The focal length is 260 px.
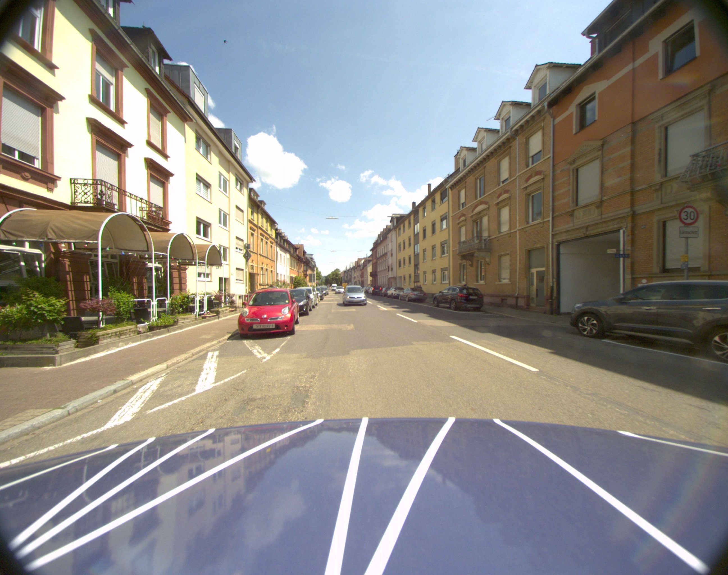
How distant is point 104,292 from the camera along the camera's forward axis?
9246 millimetres

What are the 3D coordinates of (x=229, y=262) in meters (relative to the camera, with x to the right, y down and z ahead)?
(-11.08, -2.22, 20.80)

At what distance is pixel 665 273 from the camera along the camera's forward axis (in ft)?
29.4

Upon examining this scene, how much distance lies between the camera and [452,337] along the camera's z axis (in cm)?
760

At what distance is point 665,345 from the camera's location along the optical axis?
228 inches

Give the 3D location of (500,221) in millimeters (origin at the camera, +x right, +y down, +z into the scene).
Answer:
(9259, -4721, 17497)

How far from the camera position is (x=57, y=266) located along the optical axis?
786 cm

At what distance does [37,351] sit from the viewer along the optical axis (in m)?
5.08

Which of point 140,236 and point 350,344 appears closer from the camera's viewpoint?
point 350,344

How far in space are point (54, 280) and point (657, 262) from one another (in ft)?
65.5

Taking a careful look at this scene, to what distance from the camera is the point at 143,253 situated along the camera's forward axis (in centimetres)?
818

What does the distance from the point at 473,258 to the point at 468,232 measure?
2.39 meters

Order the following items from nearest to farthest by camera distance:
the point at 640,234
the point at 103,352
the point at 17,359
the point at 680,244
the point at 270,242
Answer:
the point at 17,359 → the point at 103,352 → the point at 680,244 → the point at 640,234 → the point at 270,242

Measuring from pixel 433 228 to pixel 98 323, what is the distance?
93.1 feet

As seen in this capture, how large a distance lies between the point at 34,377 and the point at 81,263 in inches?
226

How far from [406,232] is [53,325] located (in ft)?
124

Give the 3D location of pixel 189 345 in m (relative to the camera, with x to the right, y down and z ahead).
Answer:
(-5.03, 1.58, 7.32)

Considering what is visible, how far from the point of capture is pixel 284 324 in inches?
302

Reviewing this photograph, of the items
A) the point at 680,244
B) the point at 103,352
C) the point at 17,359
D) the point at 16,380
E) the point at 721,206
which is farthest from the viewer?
the point at 680,244

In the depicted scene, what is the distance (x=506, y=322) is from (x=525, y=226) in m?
6.89

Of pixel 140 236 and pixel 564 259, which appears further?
pixel 564 259

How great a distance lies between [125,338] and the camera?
22.0 ft

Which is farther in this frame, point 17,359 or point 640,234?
point 640,234
